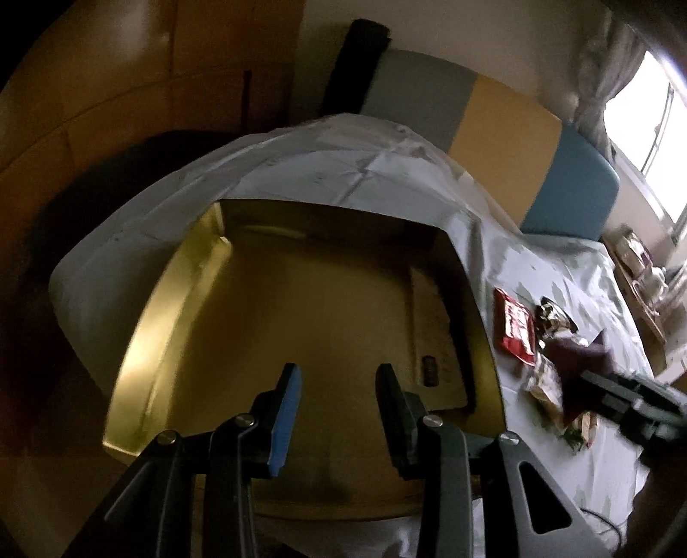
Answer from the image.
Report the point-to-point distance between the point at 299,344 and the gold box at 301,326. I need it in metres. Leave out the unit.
0.019
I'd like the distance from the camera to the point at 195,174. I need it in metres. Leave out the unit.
0.386
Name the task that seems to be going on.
packing snacks into a box
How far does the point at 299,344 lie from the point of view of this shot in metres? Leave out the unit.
0.226
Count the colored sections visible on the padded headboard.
three
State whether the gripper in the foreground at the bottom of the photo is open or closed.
open
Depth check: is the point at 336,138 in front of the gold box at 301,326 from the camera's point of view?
No.
